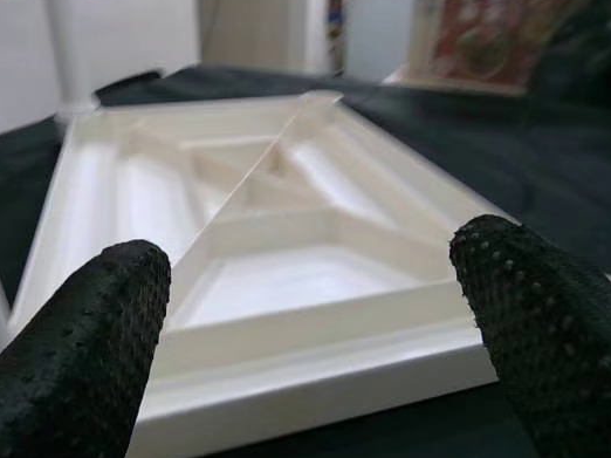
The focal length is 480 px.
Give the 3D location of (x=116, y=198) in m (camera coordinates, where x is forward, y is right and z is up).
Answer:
(0.370, -0.150, 0.024)

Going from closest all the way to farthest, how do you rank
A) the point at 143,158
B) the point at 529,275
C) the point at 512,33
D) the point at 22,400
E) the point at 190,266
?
the point at 22,400 < the point at 529,275 < the point at 190,266 < the point at 143,158 < the point at 512,33

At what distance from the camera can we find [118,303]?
0.074 metres

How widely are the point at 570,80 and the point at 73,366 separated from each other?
96.2 centimetres

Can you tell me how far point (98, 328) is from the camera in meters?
0.068

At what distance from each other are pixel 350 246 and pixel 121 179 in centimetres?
21.2

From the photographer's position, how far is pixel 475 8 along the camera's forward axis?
850 mm

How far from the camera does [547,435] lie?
2.96 inches

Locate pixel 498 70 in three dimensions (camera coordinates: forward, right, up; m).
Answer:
(0.877, 0.352, 0.290)

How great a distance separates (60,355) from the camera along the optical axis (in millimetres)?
62

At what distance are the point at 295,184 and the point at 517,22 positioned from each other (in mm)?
656

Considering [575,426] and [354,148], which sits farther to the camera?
[354,148]

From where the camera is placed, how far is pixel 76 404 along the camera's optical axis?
60 millimetres

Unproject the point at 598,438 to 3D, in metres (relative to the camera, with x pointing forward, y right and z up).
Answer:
(0.065, 0.038, -0.027)

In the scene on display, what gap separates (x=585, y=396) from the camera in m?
0.067

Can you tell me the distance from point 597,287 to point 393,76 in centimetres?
95.4

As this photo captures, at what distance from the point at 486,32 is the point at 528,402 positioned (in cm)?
91.6

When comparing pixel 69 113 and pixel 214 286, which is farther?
pixel 69 113

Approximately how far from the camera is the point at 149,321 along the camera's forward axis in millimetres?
87

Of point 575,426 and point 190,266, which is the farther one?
point 190,266

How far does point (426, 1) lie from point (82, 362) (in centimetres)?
94.8

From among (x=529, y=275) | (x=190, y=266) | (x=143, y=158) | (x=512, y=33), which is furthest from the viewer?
(x=512, y=33)

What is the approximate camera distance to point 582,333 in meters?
0.068
